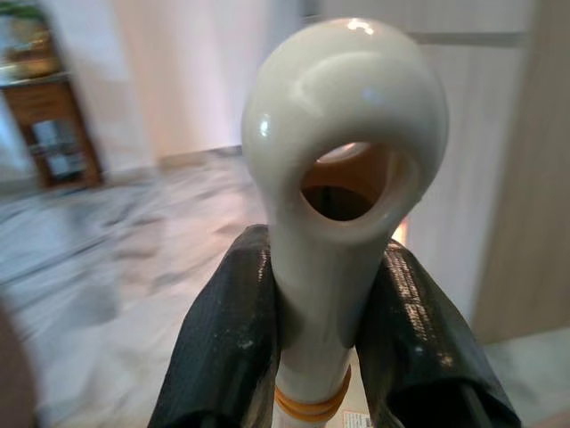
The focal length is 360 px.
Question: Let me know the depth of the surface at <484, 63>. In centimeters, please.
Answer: It's roughly 78.0 centimetres from the lens.

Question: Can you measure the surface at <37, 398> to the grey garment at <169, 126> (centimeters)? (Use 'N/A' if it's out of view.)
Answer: N/A

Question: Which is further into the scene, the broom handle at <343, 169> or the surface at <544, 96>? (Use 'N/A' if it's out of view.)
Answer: The surface at <544, 96> is further.

